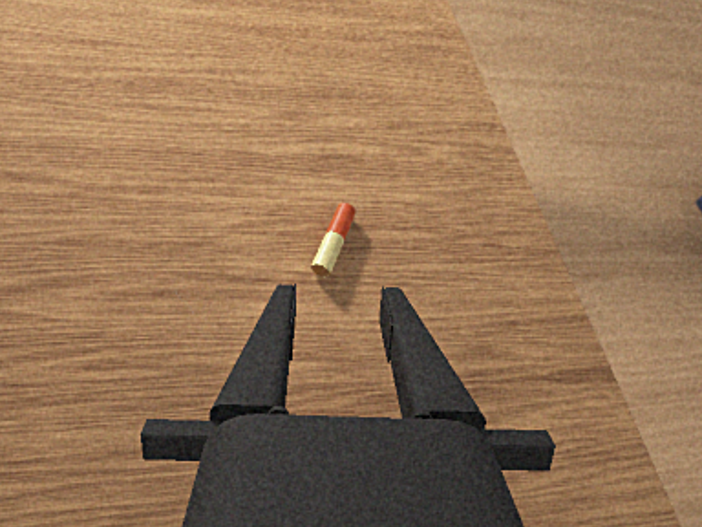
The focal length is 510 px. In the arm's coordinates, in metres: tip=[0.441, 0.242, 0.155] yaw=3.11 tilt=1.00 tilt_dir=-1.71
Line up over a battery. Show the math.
Battery: pixel (333, 240)
Going straight down, the gripper lands at: (312, 355)
Error right in the image ≈ 0.008 m
Error up in the image ≈ 0.058 m
Image right, in the arm's axes = (cos(yaw), sin(yaw)) = (cos(3.11), sin(3.11)) = (-1.000, 0.032)
Image up, in the arm's axes = (-sin(yaw), cos(yaw)) = (-0.032, -1.000)
Move = error right × image right + error up × image up = 0.008 × (-1.000, 0.032) + 0.058 × (-0.032, -1.000) = (-0.010, -0.058) m
Target = tip + move = (0.441, 0.242) + (-0.010, -0.058) = (0.431, 0.184) m
Distance to move = √((-0.010)² + (-0.058)²) = 0.059 m
Lined up already (within 0.02 m)? 0.059 ≥ 0.02, so no
